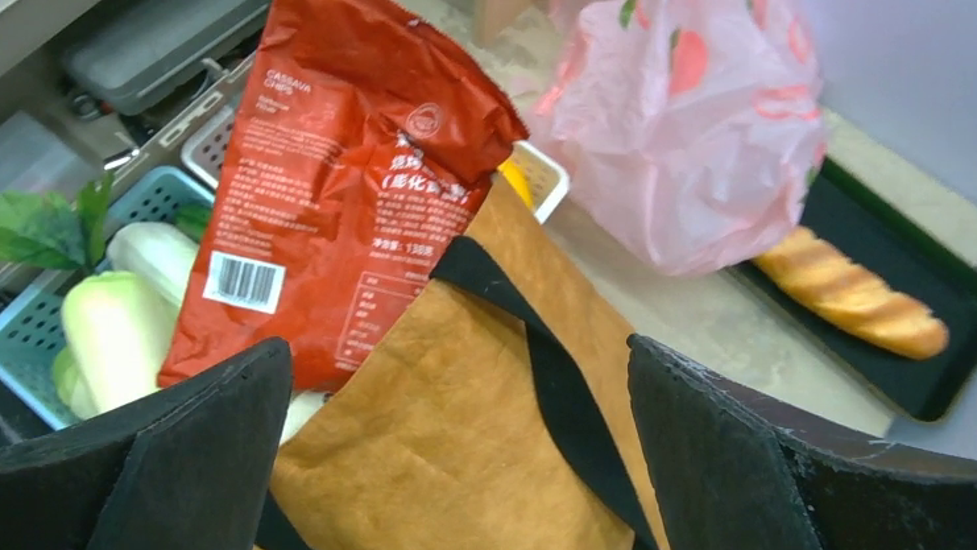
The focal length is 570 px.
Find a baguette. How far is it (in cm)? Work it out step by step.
Location: (847, 292)
Endpoints: (834, 326), (869, 272)
Apparent span = √((869 − 834)² + (326 − 272)²) = 64 px
Real span ≈ 6.1 cm
Distance from the camera = focal length × real span / apparent span = 570 × 6.1 / 64 = 54.3 cm
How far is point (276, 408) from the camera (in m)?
0.13
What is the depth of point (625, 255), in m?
0.58
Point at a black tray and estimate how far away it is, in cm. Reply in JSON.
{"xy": [939, 366], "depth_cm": 55.0}
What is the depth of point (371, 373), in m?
0.30
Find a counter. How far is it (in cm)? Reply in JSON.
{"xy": [715, 311], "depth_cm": 56.3}
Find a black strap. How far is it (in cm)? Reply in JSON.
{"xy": [558, 366], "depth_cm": 31.9}
